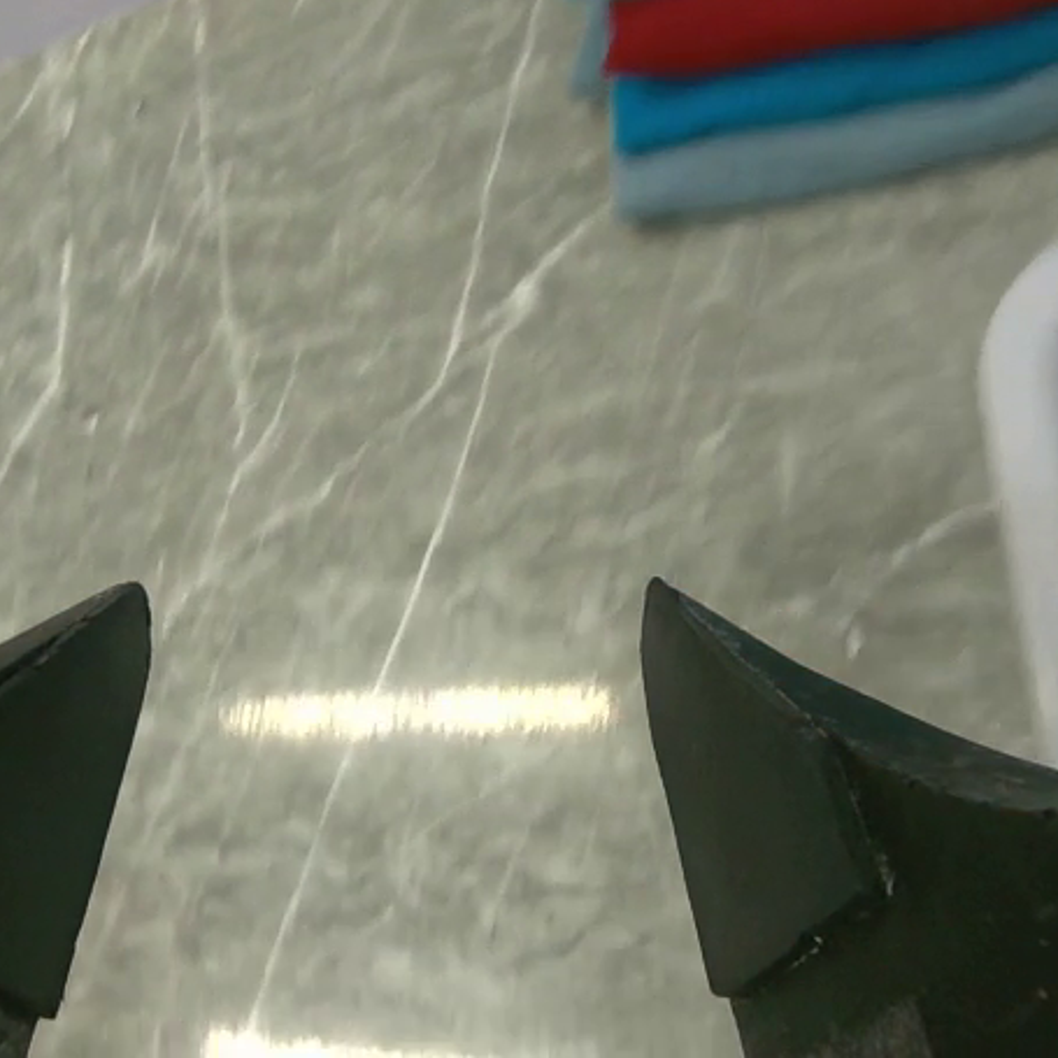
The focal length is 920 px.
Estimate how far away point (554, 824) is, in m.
0.311
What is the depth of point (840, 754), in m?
0.081
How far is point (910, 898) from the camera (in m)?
0.066
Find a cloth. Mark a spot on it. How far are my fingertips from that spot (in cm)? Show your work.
Where the fingertips would meet: pixel (390, 609), depth ≈ 14.9 cm
Cloth: pixel (780, 163), depth ≈ 32.8 cm
Ahead = object depth - fingertip depth = 32.8 - 14.9 = 17.9 cm
Right of the fingertips ≈ 13.4 cm
Down from the fingertips ≈ -13.8 cm
Straight-line distance = sqrt(ahead^2 + right^2 + down^2) = sqrt(17.9^2 + 13.4^2 + (-13.8)^2) = 26.3 cm
